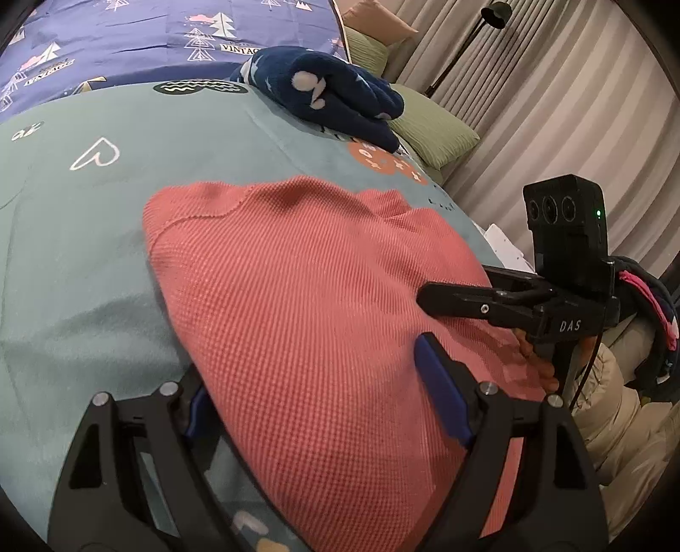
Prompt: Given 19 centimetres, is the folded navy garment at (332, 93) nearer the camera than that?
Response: No.

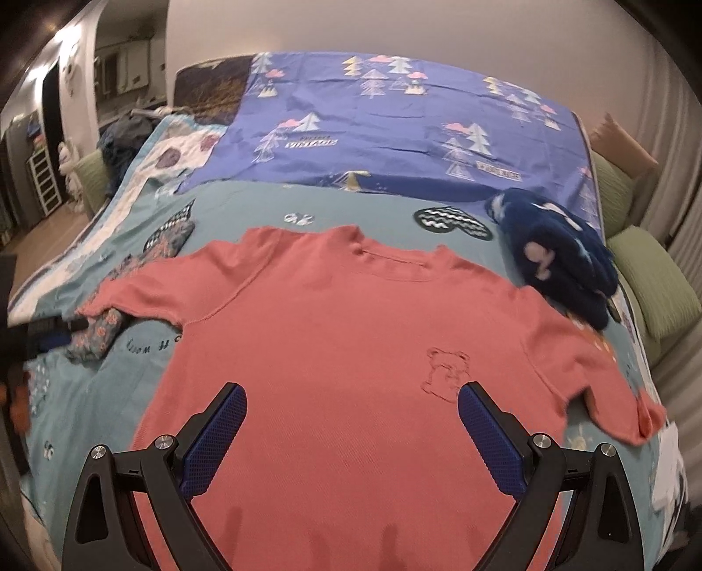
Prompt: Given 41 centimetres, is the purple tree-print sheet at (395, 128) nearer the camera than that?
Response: No.

